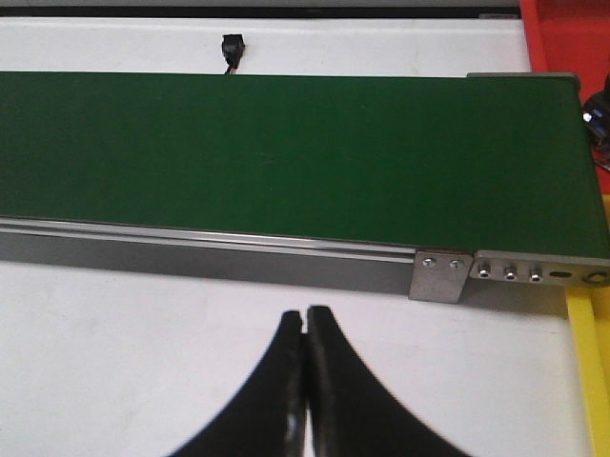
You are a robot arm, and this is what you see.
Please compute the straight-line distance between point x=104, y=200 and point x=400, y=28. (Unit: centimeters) approx 35.2 centimeters
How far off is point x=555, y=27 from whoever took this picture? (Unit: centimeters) That's 47.1 centimeters.
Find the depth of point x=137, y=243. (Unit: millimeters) Estimated at 325 millimeters.
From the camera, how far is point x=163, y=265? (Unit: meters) The depth is 0.358 meters.
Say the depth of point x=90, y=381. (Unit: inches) 13.0 inches or so.
